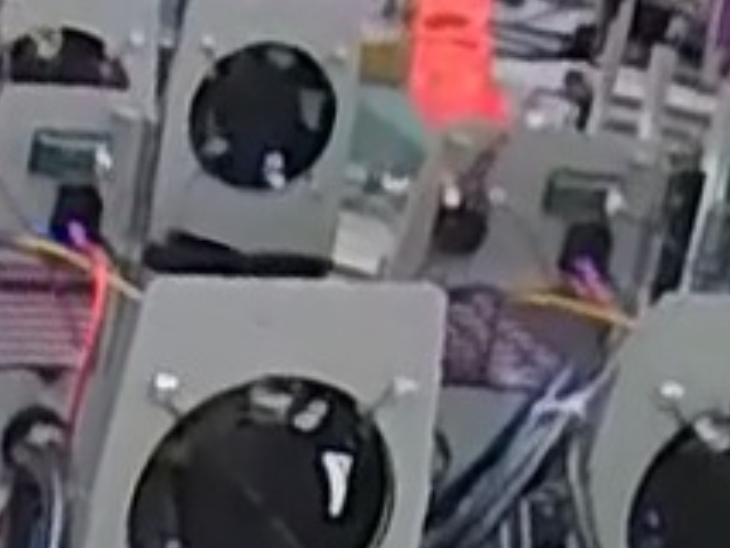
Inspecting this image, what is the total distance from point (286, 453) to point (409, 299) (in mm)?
83

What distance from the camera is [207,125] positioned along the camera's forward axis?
1.69 m

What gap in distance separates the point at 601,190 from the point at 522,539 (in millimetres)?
261

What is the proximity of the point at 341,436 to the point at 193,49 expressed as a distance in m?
0.79

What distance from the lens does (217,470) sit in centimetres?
87.5

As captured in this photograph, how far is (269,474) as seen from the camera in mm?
882

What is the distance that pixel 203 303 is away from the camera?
0.83 m

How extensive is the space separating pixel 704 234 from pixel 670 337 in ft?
2.58

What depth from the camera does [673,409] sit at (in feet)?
3.10

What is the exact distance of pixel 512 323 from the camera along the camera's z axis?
4.275 ft

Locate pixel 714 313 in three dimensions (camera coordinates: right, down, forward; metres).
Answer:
(0.142, 0.016, 0.928)

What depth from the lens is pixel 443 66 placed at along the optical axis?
2.01 m

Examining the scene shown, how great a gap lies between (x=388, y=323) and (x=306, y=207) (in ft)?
2.86

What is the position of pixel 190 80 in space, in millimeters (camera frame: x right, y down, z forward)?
(-133, -148, 1669)

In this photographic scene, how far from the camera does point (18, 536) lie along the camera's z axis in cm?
103.3

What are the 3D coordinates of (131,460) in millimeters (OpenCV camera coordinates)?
(-90, 73, 846)

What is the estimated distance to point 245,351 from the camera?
2.803 feet

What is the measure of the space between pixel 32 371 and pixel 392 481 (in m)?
0.35
